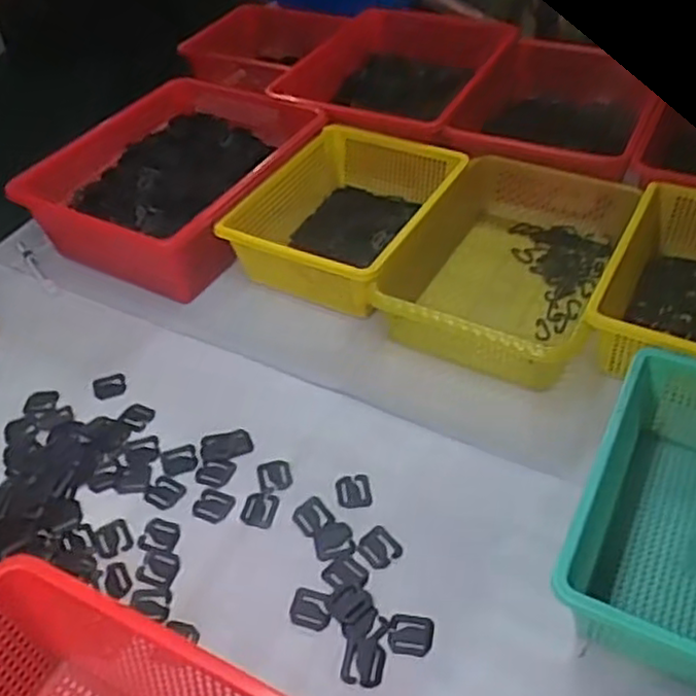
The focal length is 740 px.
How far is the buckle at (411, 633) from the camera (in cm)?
66.8
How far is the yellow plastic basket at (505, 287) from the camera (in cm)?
96.5
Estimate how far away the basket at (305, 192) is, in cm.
105.1
